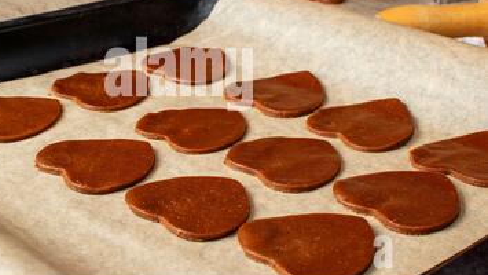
Tell me how far into the scene the heart-shaped cookie at (311,246) sits, measured from the camera. [centimeters]
Answer: 73.4
Give the depth of the point at (76,35) relative to the camera. [centimeters]
Answer: 94.7
Distance from the heart-shaped cookie at (311,246) to the point at (140,69) in centimeters?
Answer: 23.8
Between the point at (140,69) and the point at (257,171), what's closest to the camera?
Answer: point at (257,171)
Estimate the distance that separates the point at (257,171) and the point at (421,17). [centimeters]
Answer: 18.2
Depth of the point at (421,17) from the viewer in centimeters?
Answer: 90.9
